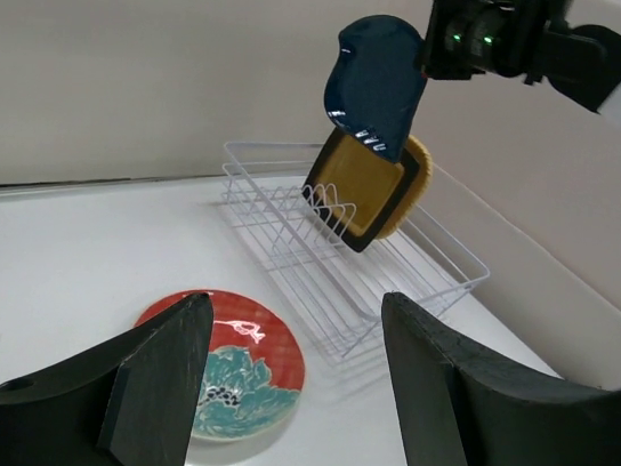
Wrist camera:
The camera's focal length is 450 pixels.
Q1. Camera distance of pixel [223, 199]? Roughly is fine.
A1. Pixel [223, 199] sits 82 centimeters from the camera.

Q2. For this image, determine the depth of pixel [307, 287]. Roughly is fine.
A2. From the lens, pixel [307, 287] is about 72 centimeters away.

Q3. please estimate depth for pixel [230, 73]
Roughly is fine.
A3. Relative to the camera, pixel [230, 73] sits at a depth of 78 centimeters.

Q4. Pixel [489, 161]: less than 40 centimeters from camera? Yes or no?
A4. no

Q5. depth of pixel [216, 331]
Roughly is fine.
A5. The distance from the camera to pixel [216, 331] is 57 centimeters.

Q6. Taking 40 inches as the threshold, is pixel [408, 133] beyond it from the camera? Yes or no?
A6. no

